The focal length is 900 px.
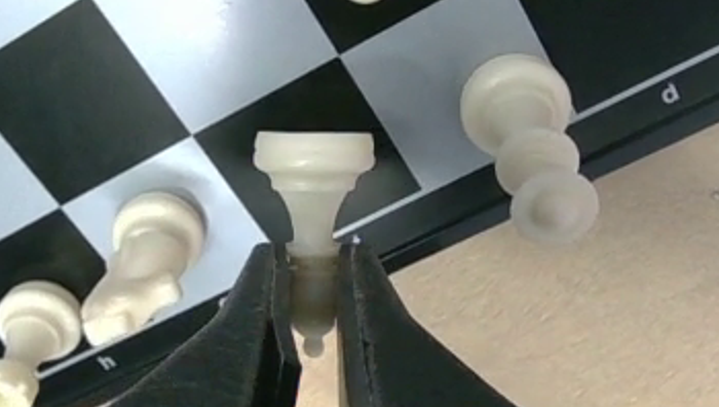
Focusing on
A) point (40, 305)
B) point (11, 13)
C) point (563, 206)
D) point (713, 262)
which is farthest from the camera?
point (713, 262)

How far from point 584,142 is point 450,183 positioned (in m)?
0.026

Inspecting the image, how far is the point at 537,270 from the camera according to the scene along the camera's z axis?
0.660 feet

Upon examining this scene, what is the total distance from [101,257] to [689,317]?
13.2 centimetres

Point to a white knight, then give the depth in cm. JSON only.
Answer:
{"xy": [144, 257], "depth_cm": 16.1}

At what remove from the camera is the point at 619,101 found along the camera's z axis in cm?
16.2

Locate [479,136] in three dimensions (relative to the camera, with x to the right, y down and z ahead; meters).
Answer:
(0.021, -0.012, 0.157)

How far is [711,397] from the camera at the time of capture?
0.221 meters

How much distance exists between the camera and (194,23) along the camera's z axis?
15.3cm

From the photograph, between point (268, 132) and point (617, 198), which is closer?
point (268, 132)

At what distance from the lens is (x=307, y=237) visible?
0.478 ft

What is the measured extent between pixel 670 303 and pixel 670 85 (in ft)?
0.215

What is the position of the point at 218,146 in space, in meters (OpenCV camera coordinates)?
(-0.026, -0.011, 0.166)

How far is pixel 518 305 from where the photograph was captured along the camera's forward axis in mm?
206

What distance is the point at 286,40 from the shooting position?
155 millimetres

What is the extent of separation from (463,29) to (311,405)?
6.8 centimetres

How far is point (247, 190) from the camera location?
0.171 metres

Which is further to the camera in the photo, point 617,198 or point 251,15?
point 617,198
